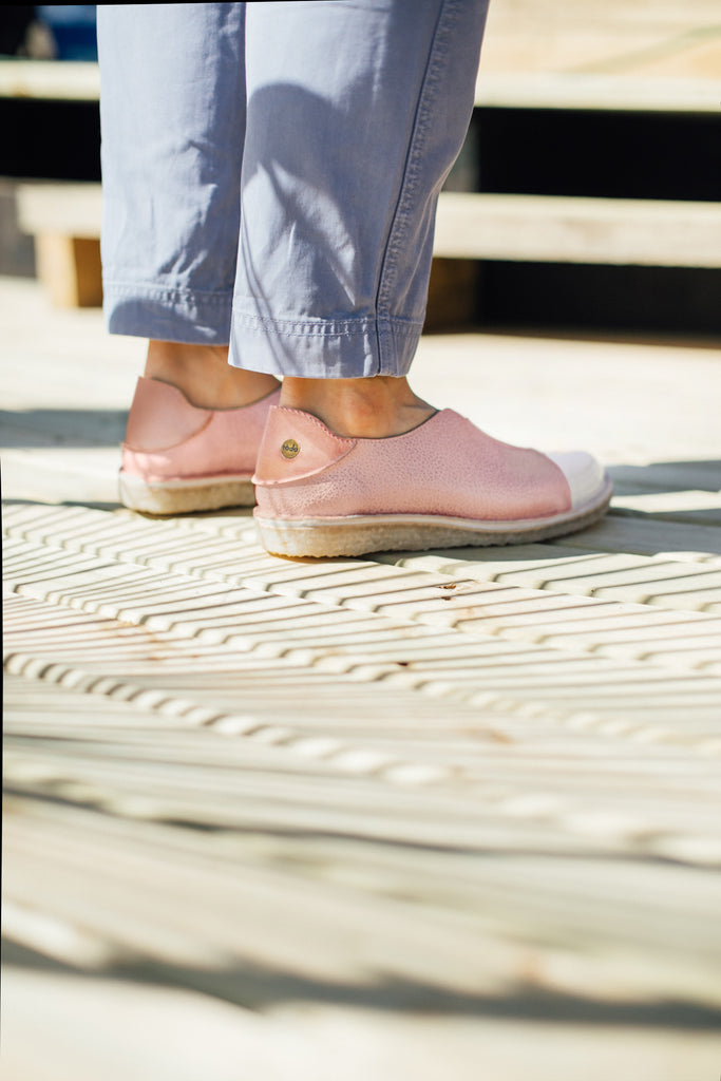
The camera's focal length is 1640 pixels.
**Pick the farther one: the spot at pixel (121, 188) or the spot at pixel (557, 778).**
the spot at pixel (121, 188)

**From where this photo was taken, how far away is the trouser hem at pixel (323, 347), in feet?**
3.9 feet

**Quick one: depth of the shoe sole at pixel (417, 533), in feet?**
4.1 feet

